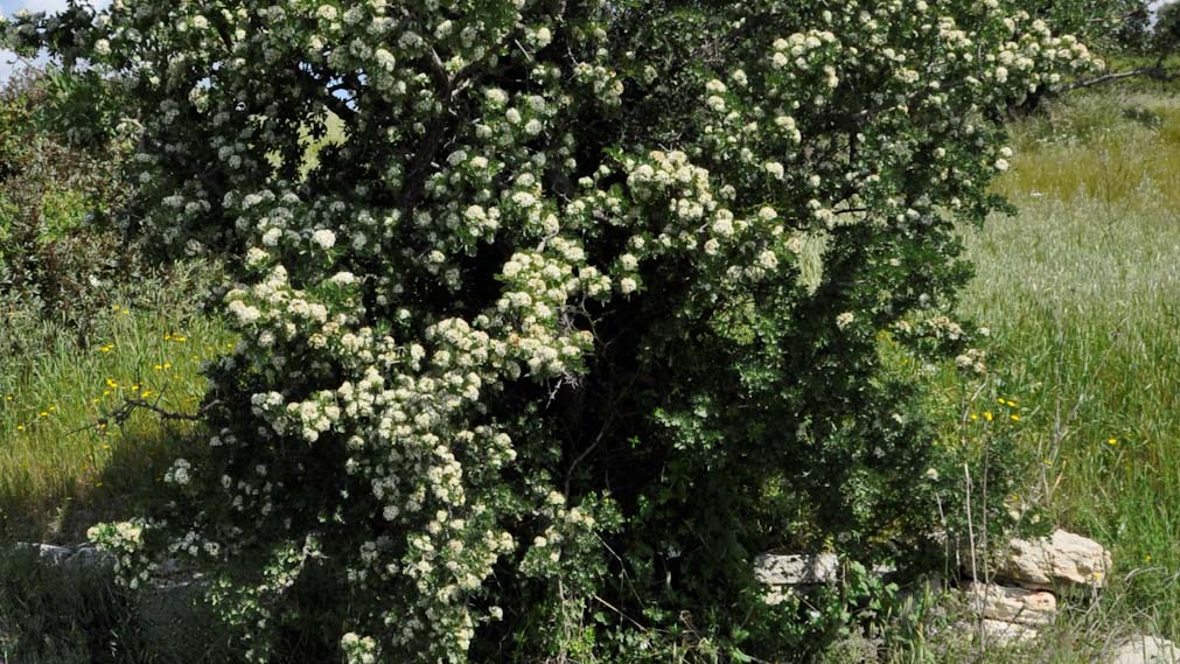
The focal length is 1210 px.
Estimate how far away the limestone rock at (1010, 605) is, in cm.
519.9
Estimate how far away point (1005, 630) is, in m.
4.96
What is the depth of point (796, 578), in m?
5.33
